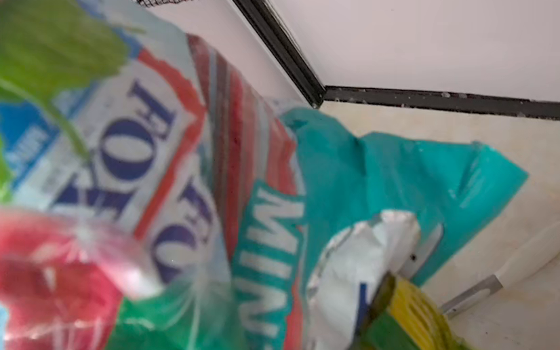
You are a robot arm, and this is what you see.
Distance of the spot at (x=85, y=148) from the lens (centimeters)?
6.3 cm
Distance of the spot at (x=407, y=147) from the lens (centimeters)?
10.8 cm
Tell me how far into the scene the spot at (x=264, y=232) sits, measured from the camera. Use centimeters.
8.4 cm
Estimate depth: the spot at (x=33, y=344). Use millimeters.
70 mm
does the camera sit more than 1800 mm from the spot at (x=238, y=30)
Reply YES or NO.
NO
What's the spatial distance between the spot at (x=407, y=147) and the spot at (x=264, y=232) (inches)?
1.7 in
